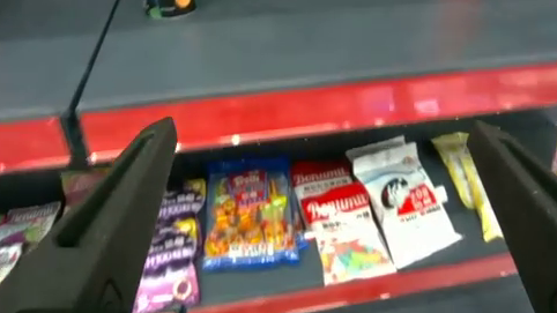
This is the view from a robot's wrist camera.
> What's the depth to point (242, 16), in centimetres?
Around 42.5 cm
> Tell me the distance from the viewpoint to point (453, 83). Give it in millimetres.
Around 329 mm
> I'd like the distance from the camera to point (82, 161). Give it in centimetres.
Around 32.9 cm
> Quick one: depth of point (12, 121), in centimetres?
Around 31.4 cm
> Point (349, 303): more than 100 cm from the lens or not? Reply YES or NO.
NO
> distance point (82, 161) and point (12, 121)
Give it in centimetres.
Around 6.1 cm
